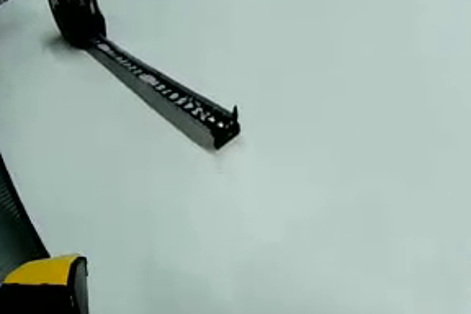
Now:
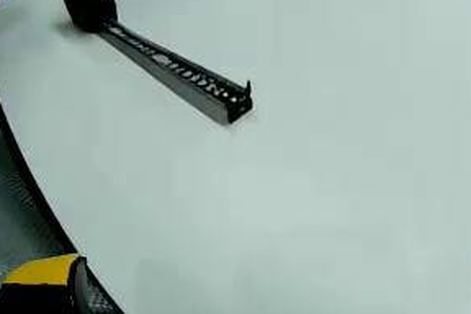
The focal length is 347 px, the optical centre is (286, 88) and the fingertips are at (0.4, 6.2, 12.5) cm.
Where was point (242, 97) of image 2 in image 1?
[229, 123]
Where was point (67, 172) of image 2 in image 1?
[54, 198]
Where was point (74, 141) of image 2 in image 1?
[61, 165]
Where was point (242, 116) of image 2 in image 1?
[230, 142]
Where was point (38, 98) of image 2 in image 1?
[27, 119]
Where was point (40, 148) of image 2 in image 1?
[28, 172]
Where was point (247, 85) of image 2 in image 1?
[234, 110]
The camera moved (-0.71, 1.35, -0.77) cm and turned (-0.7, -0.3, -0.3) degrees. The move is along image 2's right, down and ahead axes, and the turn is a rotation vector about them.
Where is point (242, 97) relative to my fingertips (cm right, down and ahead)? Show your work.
Same point in image 1: (229, 123)
Lens distortion: small
With the camera's turn undone = (229, 123) rotated by (0.7, 0.3, 0.3) degrees = (231, 118)
Disparity in y = 118 - 97 = 21 px
Pixels from centre = 118 - 88 = 30 px
Depth = (focal length * move down - pixels from centre * move ahead) / disparity = (347 * 1.35 - 30 * (-0.77)) / 21 = (468.45 - (-23.1)) / 21 = 491.55 / 21 = 23.4 cm
Right of the camera = (x - centre x) * depth / focal length = (242 - 286) * 23.4 / 347 = -3.0 cm
Down from the camera = (y - centre y) * depth / focal length = (97 - 88) * 23.4 / 347 = 0.6 cm
Offset = (right, down, depth) - fingertips = (-3.0, 0.6, 23.4) - (0.4, 6.2, 12.5) = (-3.4, -5.6, 10.9) cm
Would closing now pinch that exact spot? no
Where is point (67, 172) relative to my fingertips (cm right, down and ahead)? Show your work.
Same point in image 1: (54, 198)
Lens distortion: too large to triangulate
Estimated depth ≈ 19.5 cm
Right of the camera ≈ -14.6 cm
Down from the camera ≈ 5.6 cm
Offset = (right, down, depth) - fingertips = (-14.6, 5.6, 19.5) - (0.4, 6.2, 12.5) = (-15.0, -0.6, 7.0) cm
Would closing now pinch that exact spot? no
